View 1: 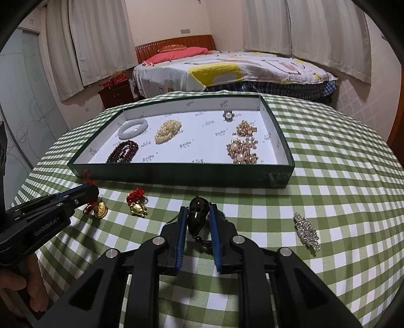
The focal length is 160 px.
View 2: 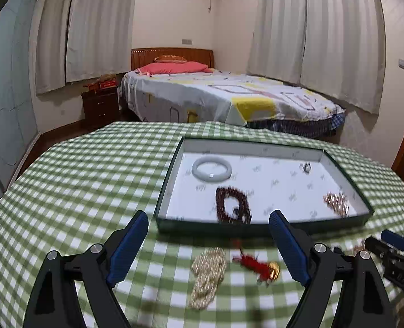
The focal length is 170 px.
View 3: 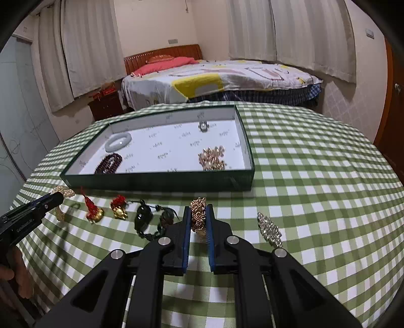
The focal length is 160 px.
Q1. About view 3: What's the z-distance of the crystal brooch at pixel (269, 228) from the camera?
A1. About 133 millimetres

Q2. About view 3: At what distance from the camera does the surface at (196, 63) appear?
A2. About 1858 millimetres

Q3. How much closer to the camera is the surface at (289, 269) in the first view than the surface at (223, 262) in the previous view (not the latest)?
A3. 108 millimetres

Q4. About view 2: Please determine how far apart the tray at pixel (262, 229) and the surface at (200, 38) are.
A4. About 3023 millimetres

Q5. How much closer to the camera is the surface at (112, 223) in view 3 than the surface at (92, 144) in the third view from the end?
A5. 90 millimetres

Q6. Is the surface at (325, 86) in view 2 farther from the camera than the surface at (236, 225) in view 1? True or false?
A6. True

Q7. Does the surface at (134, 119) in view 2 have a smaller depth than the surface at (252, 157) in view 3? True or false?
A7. False

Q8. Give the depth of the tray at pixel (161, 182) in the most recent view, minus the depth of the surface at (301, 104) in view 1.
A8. -174 millimetres

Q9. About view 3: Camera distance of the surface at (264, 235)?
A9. About 132 millimetres

